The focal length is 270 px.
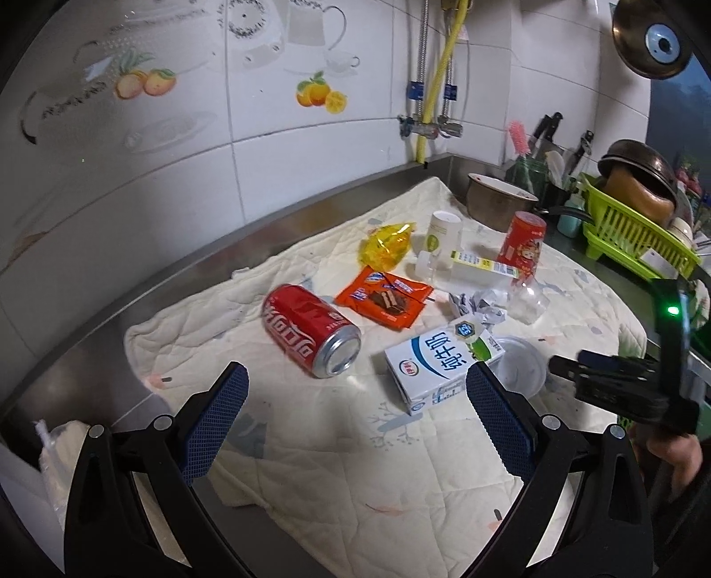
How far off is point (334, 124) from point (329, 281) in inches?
9.59

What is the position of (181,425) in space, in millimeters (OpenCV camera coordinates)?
(-55, 43, 65)

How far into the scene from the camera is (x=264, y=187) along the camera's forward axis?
323 mm

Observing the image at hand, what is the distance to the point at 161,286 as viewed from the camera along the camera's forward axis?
233 millimetres

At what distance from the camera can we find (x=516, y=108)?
60.5 centimetres

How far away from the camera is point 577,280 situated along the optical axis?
0.42 metres

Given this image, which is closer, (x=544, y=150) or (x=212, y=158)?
(x=212, y=158)

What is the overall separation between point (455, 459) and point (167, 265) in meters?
0.36

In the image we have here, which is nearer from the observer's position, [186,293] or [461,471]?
[461,471]

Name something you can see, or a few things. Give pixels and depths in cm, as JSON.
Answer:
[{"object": "orange snack wrapper", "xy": [385, 300], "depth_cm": 35.3}, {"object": "yellow wrapper", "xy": [386, 248], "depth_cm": 42.2}, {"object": "quilted cloth", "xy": [356, 453], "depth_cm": 22.1}, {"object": "metal bowl", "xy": [497, 199], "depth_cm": 53.0}, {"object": "red cola can", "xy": [310, 335], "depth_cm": 25.9}, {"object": "milk carton", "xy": [440, 366], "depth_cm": 24.4}]

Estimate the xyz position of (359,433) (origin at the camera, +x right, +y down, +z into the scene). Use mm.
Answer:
(1, 140, 237)

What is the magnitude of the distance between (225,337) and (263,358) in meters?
0.06

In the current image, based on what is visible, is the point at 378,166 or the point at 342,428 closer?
the point at 342,428

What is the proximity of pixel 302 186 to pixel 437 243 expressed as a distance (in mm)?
227

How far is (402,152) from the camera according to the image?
0.54 m

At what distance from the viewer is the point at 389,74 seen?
0.39 metres

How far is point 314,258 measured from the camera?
1.321 feet

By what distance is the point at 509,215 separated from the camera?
21.21 inches
